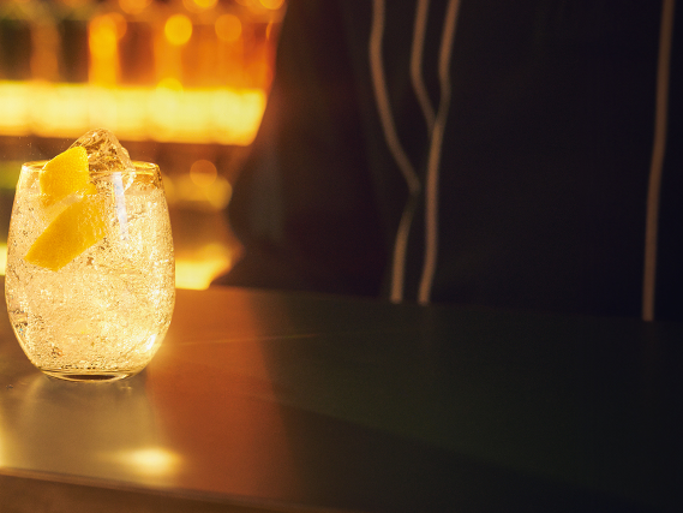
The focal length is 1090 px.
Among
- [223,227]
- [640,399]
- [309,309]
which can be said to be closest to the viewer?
[640,399]

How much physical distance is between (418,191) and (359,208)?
0.29 feet

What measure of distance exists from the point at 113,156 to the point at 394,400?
0.69 feet

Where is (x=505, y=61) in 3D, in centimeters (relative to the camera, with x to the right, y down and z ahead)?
(17, -20, 113)

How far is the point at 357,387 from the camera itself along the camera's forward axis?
1.96 ft

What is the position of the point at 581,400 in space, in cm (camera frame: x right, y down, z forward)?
(13, 8, 57)

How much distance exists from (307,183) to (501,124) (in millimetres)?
229

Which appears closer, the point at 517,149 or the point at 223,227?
the point at 517,149

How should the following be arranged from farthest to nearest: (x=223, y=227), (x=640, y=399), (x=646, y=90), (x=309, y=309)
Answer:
(x=223, y=227), (x=646, y=90), (x=309, y=309), (x=640, y=399)

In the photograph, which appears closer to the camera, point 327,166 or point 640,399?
point 640,399

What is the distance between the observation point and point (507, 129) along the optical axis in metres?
1.11

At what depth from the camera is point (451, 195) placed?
3.74 ft

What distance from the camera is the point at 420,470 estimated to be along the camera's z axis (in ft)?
1.53

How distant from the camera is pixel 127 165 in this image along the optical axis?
62 cm

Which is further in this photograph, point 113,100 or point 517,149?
point 113,100

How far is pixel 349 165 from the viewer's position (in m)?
1.23

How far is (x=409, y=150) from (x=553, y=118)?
0.18 m

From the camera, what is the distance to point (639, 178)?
41.9 inches

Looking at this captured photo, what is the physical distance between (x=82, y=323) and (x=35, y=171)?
91mm

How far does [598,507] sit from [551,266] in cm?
67

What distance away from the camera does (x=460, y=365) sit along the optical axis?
0.65 meters

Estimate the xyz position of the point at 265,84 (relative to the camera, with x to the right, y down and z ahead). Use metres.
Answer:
(-0.20, -0.45, 2.83)

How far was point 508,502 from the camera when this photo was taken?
0.43 meters
